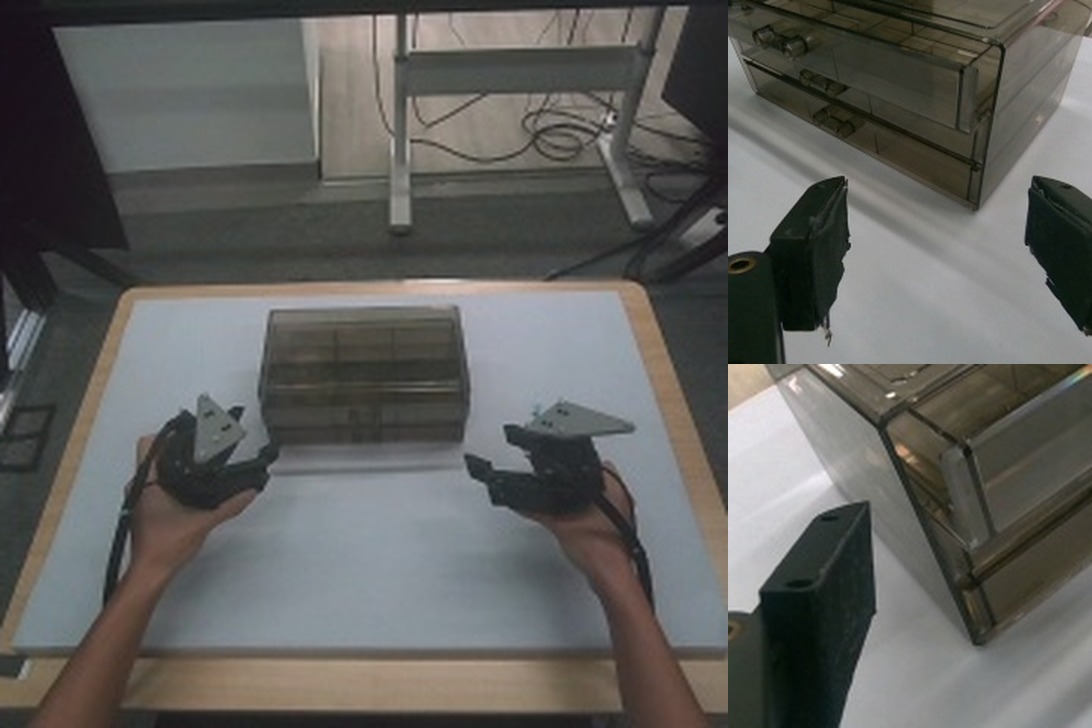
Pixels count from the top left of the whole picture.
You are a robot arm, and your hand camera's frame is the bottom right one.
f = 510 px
Depth of the spot at pixel (785, 665) from the viewer?
1: 29.5 centimeters 2: 15.6 centimeters 3: 4.4 centimeters 4: 8.3 centimeters
4
Camera-wise, the spot at pixel (1081, 487) or the spot at pixel (900, 473), which is closer?
1: the spot at pixel (900, 473) 2: the spot at pixel (1081, 487)
1
Distance, the spot at pixel (1081, 487) to the spot at pixel (1081, 595)?
1: 6.6 centimeters 2: 14.4 centimeters 3: 9.8 centimeters 4: 4.5 centimeters
4
What's the distance from my viewpoint to the spot at pixel (841, 475)?
1: 6.3 centimeters 2: 22.5 centimeters 3: 11.9 centimeters 4: 42.6 centimeters
2
closest to cam between the spot at pixel (1020, 444) and the spot at pixel (1081, 595)?
1: the spot at pixel (1020, 444) 2: the spot at pixel (1081, 595)
1
Estimate the camera's range to the spot at pixel (862, 660).
1: 31.4 centimeters 2: 12.8 centimeters 3: 20.0 centimeters
3
